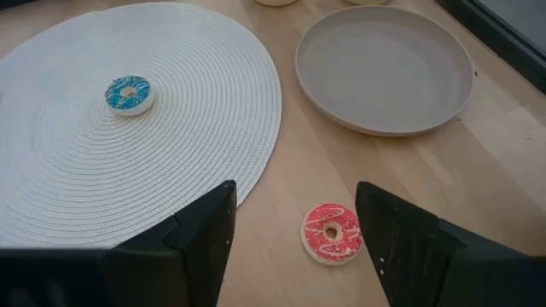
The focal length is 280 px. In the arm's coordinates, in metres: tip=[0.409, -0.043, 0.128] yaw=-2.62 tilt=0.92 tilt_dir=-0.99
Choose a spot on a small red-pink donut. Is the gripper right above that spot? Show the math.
Small red-pink donut: at (333, 251)
Going straight down, the gripper lands at: (297, 263)
Error right in the image ≈ 0.028 m
Error up in the image ≈ 0.006 m
Image right, in the arm's axes = (cos(yaw), sin(yaw)) = (cos(-2.62), sin(-2.62)) = (-0.867, -0.498)
Image up, in the arm's axes = (-sin(yaw), cos(yaw)) = (0.498, -0.867)
Move = error right × image right + error up × image up = 0.028 × (-0.867, -0.498) + 0.006 × (0.498, -0.867) = (-0.021, -0.019) m
New position = tip + move = (0.409, -0.043) + (-0.021, -0.019) = (0.388, -0.062) m
Length of the move = √((-0.021)² + (-0.019)²) = 0.028 m
Lined up (within 0.02 m)? 0.028 ≥ 0.02, so no
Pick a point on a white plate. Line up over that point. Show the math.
White plate: at (386, 72)
Going straight down, the gripper lands at: (297, 263)
Error right in the image ≈ 0.110 m
Error up in the image ≈ 0.201 m
Image right, in the arm's axes = (cos(yaw), sin(yaw)) = (cos(-2.62), sin(-2.62)) = (-0.867, -0.498)
Image up, in the arm's axes = (-sin(yaw), cos(yaw)) = (0.498, -0.867)
Move = error right × image right + error up × image up = 0.110 × (-0.867, -0.498) + 0.201 × (0.498, -0.867) = (0.005, -0.229) m
New position = tip + move = (0.409, -0.043) + (0.005, -0.229) = (0.414, -0.272) m
Length of the move = √(0.005² + (-0.229)²) = 0.229 m
Lined up before moving (within 0.02 m)? 0.229 ≥ 0.02, so no
